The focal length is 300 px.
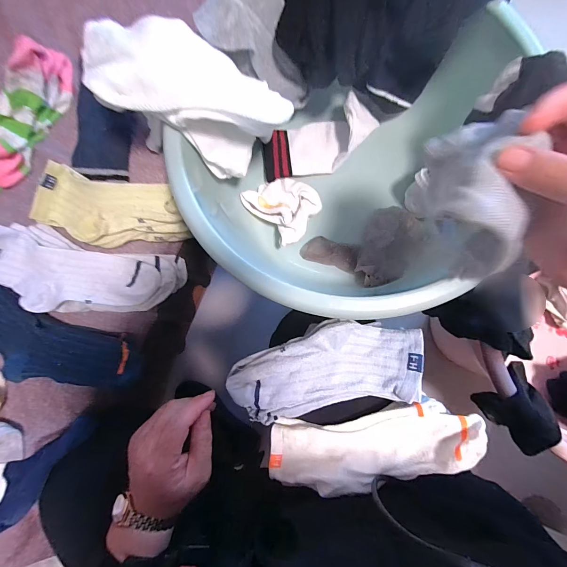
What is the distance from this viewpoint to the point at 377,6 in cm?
31.9

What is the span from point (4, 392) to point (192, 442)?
0.257m

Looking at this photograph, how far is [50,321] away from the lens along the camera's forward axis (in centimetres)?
36.9

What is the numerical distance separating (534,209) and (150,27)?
14.00 inches

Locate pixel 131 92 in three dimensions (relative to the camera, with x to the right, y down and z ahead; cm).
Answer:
(-13.8, -17.5, 27.6)

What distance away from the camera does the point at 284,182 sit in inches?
17.06

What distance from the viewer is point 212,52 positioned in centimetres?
30.5

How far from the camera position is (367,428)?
0.309 meters

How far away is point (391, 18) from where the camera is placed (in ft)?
1.134

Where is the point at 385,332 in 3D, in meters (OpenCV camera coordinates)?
(0.109, 0.053, 0.319)

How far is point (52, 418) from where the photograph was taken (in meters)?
0.375

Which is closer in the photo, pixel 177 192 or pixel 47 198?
pixel 177 192

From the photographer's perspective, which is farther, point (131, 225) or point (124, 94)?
point (131, 225)

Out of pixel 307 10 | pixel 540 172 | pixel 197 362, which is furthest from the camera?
pixel 197 362

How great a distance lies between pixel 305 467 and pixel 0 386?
379mm

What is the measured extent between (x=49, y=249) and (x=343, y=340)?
36.3 cm

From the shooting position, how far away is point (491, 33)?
1.030ft

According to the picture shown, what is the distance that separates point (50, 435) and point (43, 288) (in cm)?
18.2

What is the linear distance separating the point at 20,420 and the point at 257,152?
18.58 inches

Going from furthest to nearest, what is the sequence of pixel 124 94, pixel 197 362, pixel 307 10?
pixel 197 362
pixel 307 10
pixel 124 94

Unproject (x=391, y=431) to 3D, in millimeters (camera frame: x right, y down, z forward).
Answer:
(110, 150, 305)

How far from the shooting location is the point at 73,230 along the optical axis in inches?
14.12
